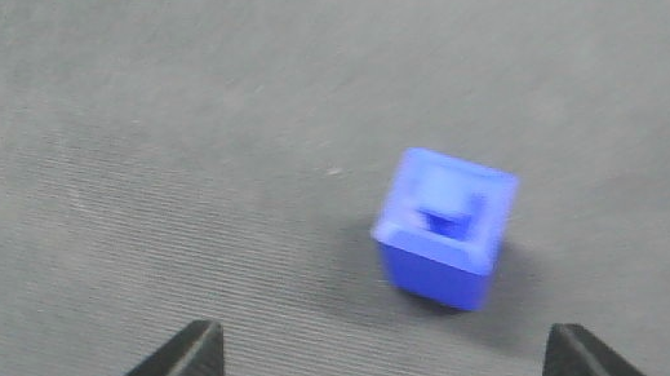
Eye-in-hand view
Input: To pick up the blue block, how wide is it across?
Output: 2.0 in
